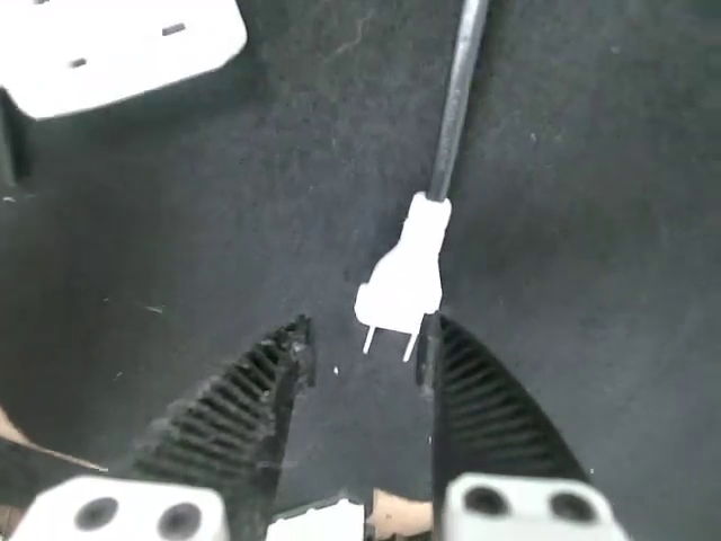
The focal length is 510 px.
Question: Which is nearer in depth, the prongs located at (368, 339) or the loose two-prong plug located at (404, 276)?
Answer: loose two-prong plug

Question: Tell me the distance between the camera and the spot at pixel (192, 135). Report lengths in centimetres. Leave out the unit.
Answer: 12.8

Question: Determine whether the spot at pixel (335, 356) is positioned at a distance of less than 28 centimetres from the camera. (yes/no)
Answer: Yes.

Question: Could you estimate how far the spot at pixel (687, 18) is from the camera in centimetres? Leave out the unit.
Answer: 11.0

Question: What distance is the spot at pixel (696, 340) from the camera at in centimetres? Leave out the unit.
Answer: 15.7

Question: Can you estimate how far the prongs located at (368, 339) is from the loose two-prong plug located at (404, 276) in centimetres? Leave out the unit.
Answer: 3.3

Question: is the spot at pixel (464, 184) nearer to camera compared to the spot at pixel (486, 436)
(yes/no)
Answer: No.

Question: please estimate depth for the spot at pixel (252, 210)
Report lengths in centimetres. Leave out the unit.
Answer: 13.8

